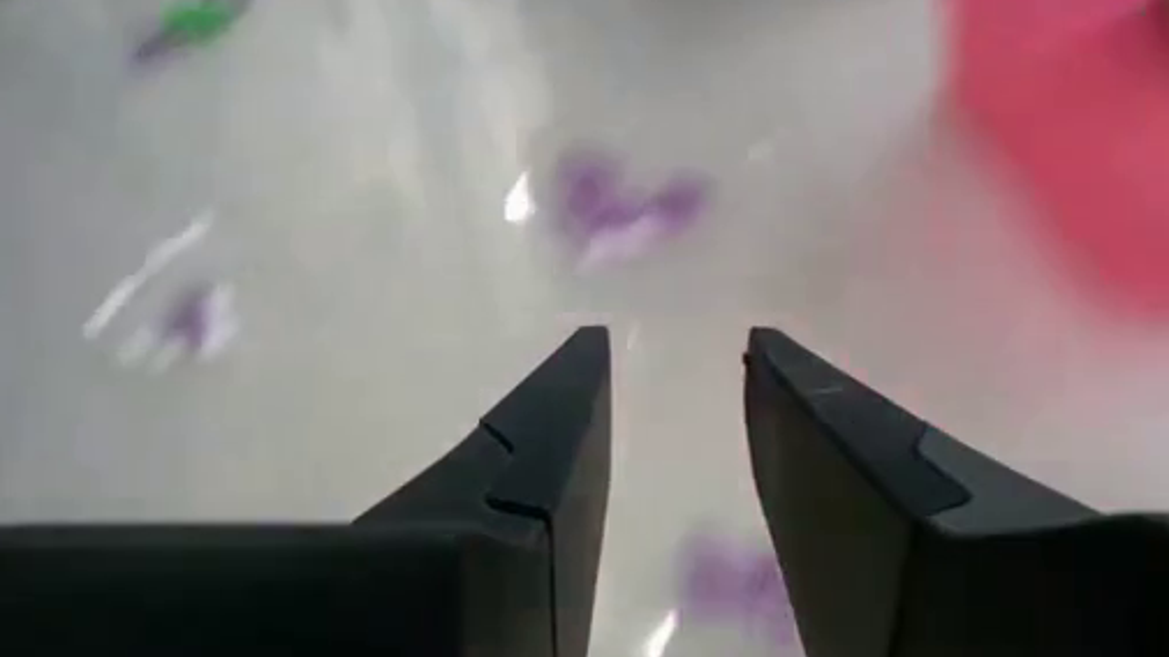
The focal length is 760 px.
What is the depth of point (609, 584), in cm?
21.5
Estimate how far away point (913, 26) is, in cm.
28.7
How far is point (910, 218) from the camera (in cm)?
24.9
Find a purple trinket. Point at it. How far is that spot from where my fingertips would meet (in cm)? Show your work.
Where the fingertips would meet: at (696, 372), depth ≈ 10.9 cm
Purple trinket: at (623, 204), depth ≈ 27.7 cm
Forward = object depth - fingertip depth = 27.7 - 10.9 = 16.8 cm
Right of the fingertips ≈ -1.0 cm
Down from the fingertips ≈ -3.3 cm
Distance = sqrt(forward^2 + right^2 + down^2) = sqrt(16.8^2 + (-1.0)^2 + (-3.3)^2) = 17.2 cm
